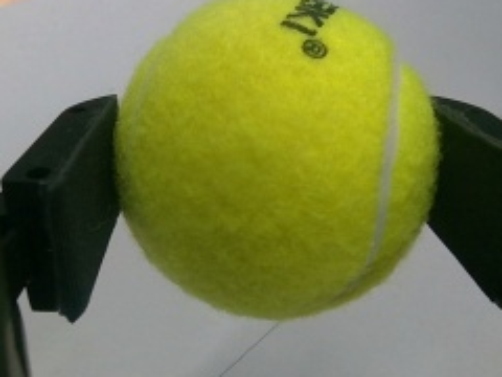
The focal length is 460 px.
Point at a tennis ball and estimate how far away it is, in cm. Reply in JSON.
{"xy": [275, 137], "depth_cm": 6.1}
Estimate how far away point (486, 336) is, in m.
0.225
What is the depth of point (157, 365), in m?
0.195
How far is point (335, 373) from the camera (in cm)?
20.4
